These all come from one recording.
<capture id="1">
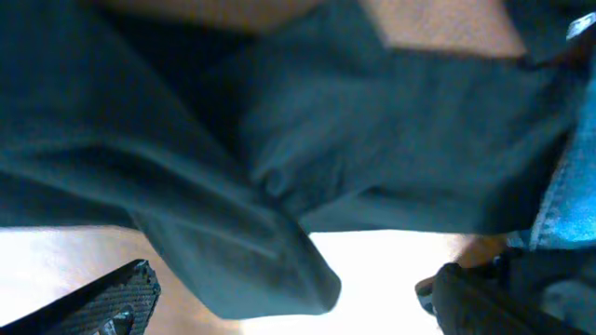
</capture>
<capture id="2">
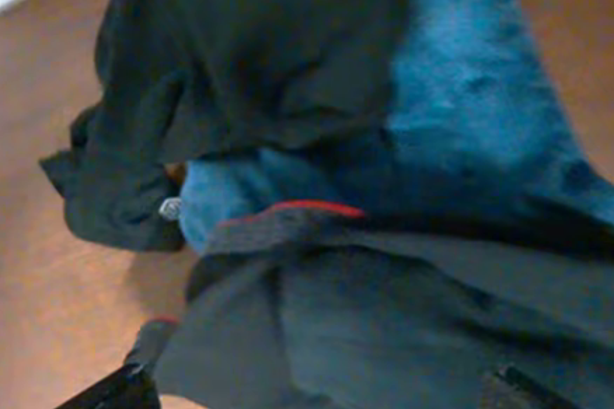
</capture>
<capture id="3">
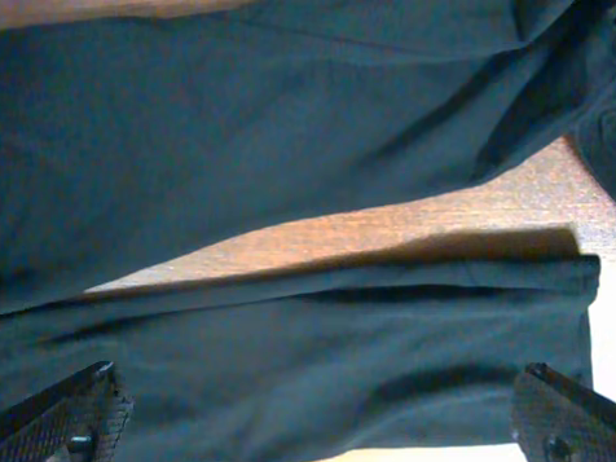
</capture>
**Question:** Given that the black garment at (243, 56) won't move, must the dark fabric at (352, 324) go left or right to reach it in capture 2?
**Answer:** left

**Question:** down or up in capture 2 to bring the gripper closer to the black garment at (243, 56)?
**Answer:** up

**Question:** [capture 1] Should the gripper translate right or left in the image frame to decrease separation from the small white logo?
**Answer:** right

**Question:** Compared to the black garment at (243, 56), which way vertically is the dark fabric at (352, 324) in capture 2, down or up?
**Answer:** down

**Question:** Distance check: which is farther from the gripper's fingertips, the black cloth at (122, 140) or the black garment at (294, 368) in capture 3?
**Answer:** the black cloth

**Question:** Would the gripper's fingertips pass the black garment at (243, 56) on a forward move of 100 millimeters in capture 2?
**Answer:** no

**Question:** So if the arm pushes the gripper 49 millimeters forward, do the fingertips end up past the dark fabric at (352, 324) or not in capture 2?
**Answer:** no

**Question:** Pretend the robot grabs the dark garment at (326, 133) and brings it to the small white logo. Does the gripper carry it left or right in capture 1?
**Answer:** right

